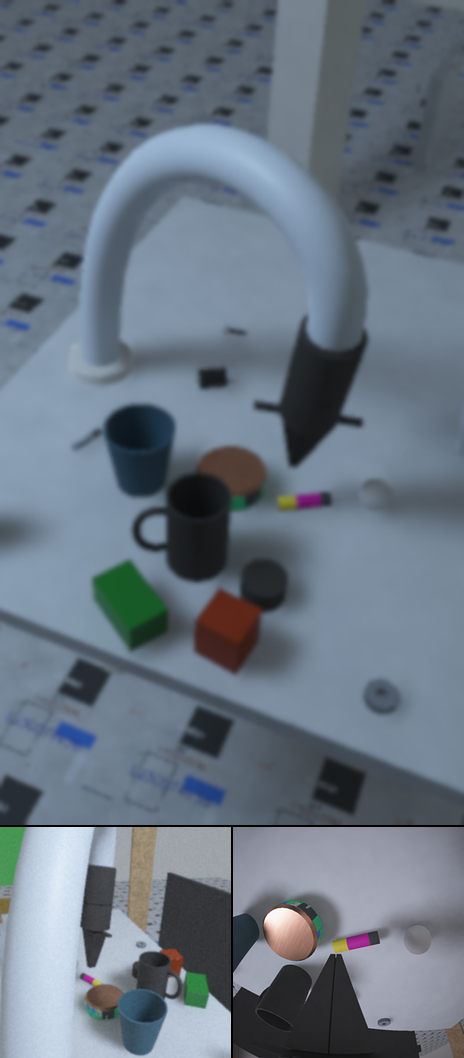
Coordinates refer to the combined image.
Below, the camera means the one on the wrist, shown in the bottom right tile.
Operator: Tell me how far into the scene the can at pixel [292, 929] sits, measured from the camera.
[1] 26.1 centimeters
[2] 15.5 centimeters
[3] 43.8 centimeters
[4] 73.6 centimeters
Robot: [2]
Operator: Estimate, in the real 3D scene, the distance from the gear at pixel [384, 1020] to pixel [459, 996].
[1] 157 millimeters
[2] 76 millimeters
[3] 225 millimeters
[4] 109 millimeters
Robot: [3]
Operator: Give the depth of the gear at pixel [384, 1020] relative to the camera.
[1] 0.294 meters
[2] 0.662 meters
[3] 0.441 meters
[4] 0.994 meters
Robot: [1]
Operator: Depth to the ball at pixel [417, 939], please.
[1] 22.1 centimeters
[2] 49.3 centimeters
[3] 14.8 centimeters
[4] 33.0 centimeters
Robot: [3]
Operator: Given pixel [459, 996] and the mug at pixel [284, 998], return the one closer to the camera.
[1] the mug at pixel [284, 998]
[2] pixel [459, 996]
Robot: [1]
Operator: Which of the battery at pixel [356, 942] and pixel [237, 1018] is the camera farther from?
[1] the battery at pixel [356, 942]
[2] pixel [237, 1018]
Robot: [2]
